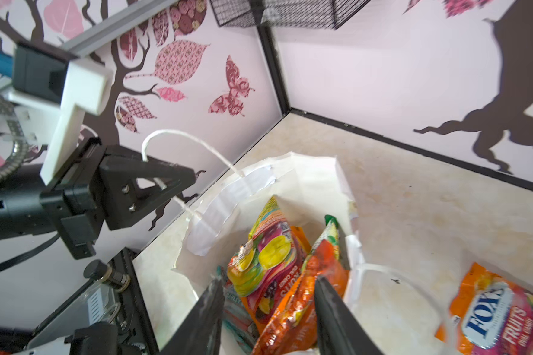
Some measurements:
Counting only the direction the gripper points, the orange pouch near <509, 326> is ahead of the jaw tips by 0.10m.
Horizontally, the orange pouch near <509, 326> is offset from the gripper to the right.
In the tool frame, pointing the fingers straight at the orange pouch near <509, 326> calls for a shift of 0.32m to the right and 0.20m down.
